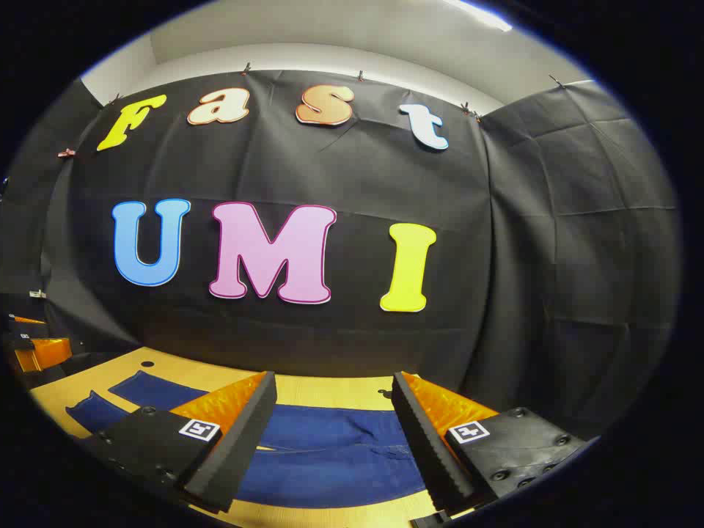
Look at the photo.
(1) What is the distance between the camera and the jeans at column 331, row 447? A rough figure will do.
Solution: Maybe 33 cm.
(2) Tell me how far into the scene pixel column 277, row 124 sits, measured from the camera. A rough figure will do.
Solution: It's roughly 63 cm from the lens.
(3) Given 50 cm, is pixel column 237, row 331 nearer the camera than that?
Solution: no
